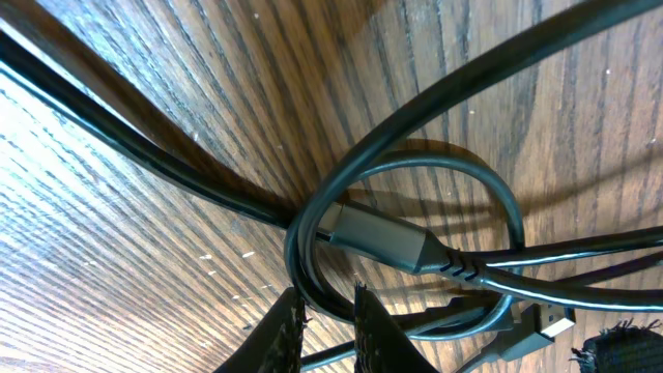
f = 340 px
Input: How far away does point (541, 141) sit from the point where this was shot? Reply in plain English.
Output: About 83 millimetres.
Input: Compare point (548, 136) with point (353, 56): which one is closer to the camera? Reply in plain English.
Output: Point (353, 56), it seems.
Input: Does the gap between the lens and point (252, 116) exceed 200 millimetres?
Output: no
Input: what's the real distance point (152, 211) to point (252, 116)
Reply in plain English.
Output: They're about 34 millimetres apart.
